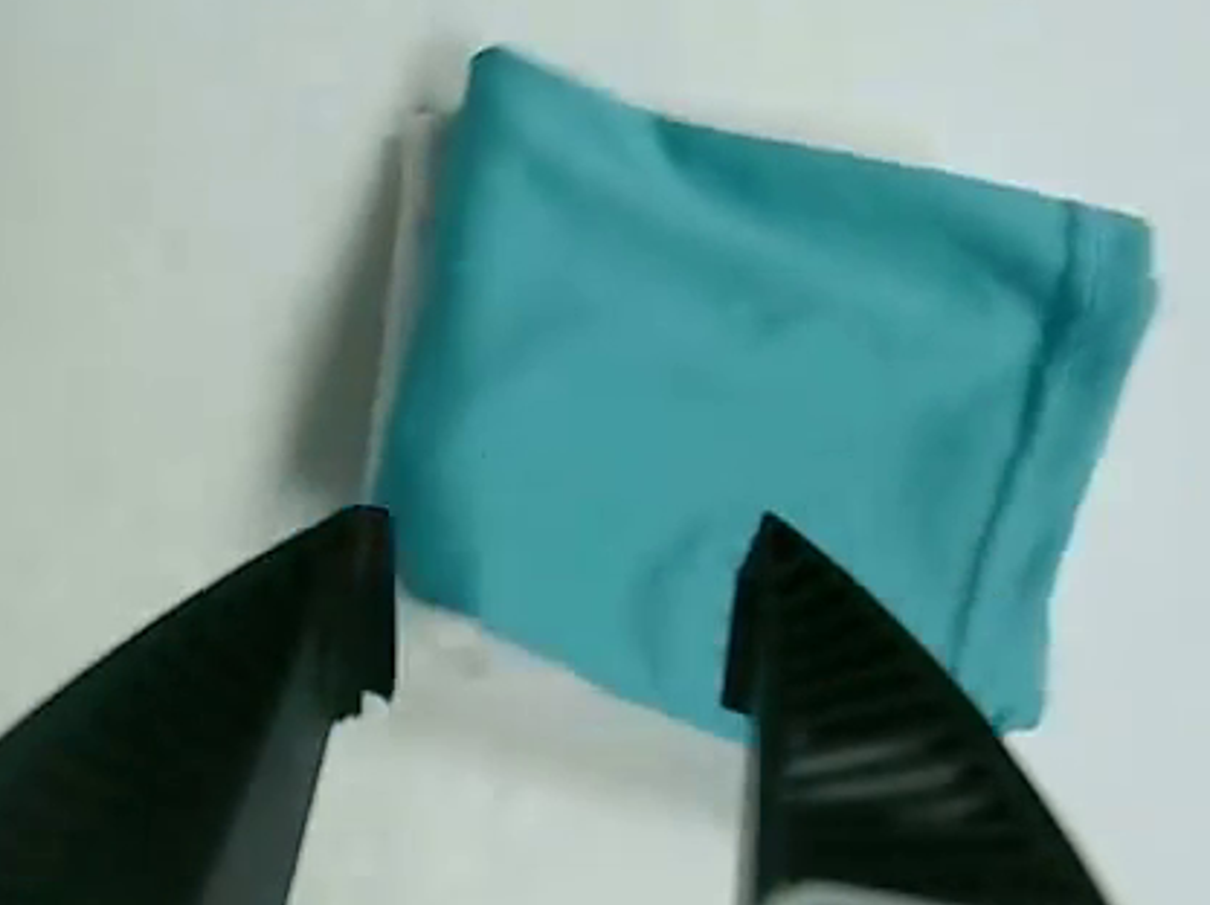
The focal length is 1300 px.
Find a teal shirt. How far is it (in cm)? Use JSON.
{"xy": [755, 424], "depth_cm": 30.4}
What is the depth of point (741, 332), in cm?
30.8
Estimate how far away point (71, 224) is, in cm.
31.7
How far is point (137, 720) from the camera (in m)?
0.101
